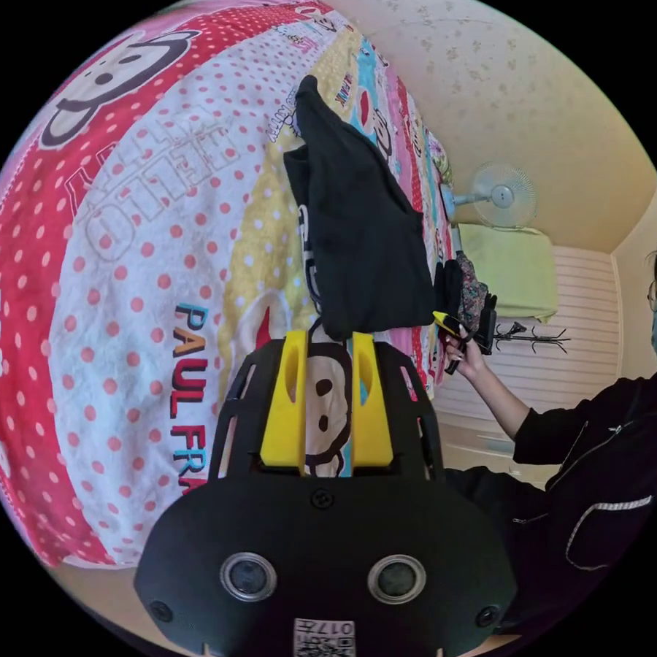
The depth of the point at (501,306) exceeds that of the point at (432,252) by nine hundred thirty-three millimetres.
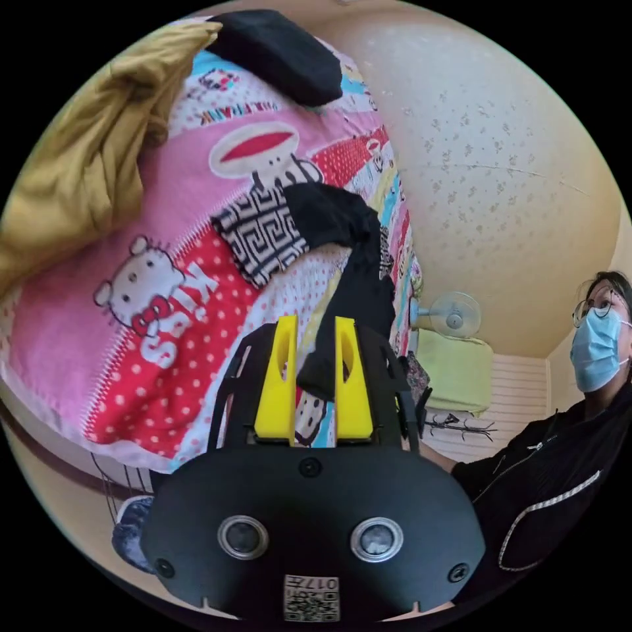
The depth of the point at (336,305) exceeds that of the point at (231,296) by one hundred ninety-two millimetres.
